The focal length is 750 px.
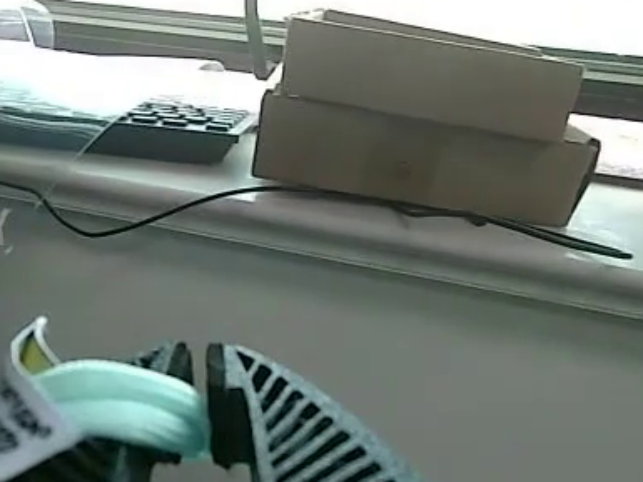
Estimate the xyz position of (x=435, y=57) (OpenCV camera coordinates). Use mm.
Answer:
(59, -96, 402)

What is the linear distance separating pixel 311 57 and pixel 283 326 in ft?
0.530

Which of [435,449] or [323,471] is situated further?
[435,449]

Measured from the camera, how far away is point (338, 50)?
409mm

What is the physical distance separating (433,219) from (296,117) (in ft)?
0.320

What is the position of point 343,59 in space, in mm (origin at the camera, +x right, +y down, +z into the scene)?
(12, -98, 409)

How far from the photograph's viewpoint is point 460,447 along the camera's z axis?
46.8 cm

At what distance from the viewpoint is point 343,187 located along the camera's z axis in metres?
0.437

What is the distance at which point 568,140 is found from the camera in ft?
1.360

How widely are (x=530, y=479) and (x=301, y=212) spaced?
213 millimetres

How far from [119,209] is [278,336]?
126 millimetres

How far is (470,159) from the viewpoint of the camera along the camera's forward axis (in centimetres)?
42.1

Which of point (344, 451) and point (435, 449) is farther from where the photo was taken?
point (435, 449)

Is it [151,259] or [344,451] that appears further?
[151,259]

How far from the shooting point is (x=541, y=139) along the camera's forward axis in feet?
1.350

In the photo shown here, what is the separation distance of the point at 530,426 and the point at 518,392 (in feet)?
0.078

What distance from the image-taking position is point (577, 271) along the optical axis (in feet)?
1.367

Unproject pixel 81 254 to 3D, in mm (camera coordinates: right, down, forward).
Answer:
(-155, 9, 475)

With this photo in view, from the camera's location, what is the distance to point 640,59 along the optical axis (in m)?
0.822

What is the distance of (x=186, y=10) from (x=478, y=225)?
0.554m

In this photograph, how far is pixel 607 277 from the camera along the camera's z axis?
41.5 centimetres
